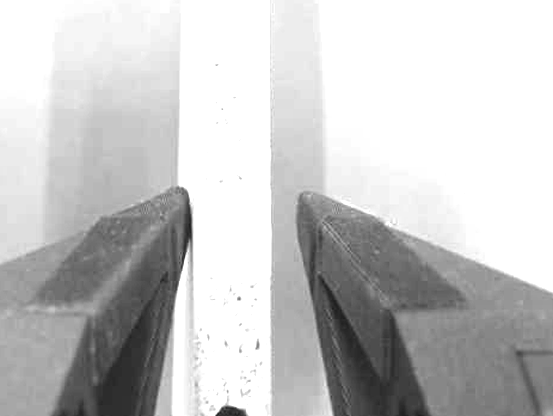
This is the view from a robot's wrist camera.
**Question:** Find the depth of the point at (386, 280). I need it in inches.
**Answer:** 3.6 inches

